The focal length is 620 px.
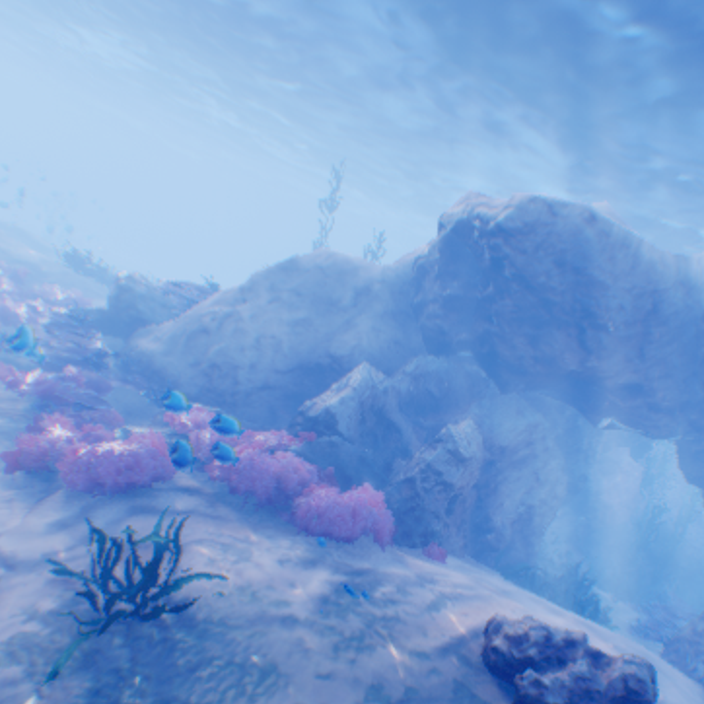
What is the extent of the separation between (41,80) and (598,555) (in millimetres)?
70367

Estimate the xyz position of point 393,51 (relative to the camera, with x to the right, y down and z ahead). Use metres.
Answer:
(1.46, -9.02, 21.13)

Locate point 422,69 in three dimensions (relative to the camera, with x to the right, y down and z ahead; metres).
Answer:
(2.41, -8.69, 21.41)

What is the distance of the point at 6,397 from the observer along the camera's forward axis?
1313 centimetres

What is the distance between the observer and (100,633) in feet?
21.2

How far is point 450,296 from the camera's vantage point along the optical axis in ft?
46.6

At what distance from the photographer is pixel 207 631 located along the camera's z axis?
21.2ft

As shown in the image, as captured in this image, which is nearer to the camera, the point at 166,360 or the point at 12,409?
the point at 12,409

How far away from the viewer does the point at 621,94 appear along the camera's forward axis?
16.8 meters

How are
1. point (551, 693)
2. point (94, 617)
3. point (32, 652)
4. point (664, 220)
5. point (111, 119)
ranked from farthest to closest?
point (111, 119) → point (664, 220) → point (94, 617) → point (32, 652) → point (551, 693)

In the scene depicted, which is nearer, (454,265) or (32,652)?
(32,652)

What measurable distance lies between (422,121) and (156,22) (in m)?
12.3

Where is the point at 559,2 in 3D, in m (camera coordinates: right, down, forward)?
(4.50, -7.23, 14.28)

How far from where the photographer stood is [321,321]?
14.6 m

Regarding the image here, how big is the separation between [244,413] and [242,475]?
409 centimetres

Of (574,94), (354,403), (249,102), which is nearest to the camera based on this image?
(354,403)

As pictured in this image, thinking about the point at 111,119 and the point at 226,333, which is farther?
the point at 111,119

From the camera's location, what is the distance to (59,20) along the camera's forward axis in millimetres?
38366

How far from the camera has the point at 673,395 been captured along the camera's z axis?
42.9ft

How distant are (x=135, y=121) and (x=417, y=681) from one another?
2880 inches

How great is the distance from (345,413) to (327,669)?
6.26 metres

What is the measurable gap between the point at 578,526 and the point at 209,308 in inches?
516

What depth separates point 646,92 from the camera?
52.9 feet
